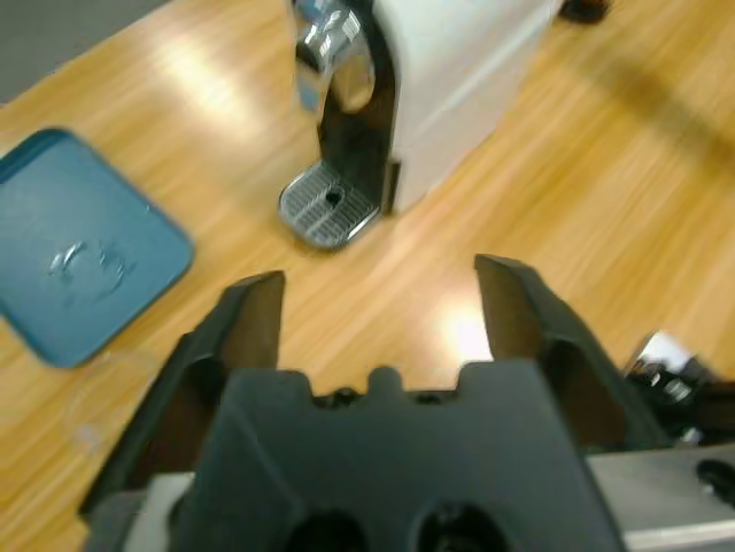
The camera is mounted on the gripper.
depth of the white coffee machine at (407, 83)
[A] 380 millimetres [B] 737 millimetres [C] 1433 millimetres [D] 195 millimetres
D
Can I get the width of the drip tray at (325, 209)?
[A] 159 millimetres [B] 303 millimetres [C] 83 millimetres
C
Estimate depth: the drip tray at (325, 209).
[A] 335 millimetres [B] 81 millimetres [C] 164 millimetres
A
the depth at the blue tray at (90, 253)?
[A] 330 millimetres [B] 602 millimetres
A
